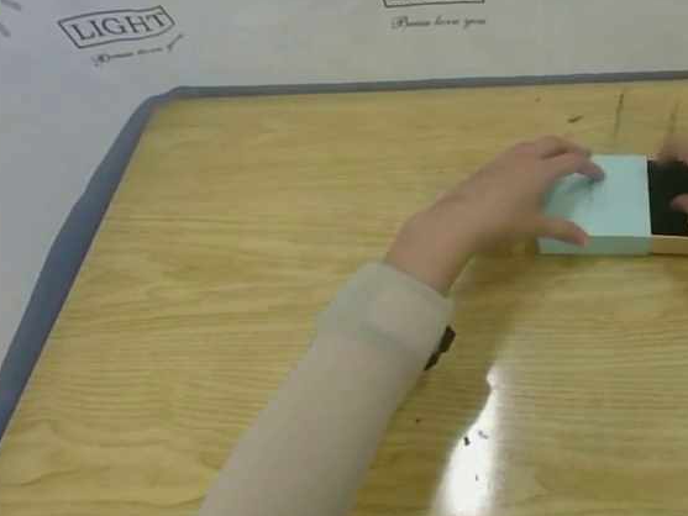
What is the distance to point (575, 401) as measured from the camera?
16.92 inches

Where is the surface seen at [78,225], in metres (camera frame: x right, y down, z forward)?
(-0.235, -0.035, 0.660)

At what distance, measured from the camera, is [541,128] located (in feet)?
1.869

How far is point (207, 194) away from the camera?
2.118ft

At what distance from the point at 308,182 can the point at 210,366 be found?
0.670 ft

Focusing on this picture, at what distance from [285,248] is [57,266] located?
0.662 feet

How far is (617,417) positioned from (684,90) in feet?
1.187

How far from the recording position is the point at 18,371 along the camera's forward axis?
0.586 meters

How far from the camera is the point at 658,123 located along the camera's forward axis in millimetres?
535

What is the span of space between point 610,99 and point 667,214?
0.176 meters

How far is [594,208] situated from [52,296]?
0.476 meters

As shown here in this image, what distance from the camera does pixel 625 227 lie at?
0.453 m

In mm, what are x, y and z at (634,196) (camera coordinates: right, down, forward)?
(232, -56, 464)

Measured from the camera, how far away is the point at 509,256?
510mm

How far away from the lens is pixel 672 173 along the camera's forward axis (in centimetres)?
46.3

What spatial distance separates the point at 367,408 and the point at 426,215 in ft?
0.495

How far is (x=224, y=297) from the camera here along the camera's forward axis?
1.894 ft

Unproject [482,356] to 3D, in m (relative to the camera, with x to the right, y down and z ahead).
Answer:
(0.106, 0.085, 0.473)
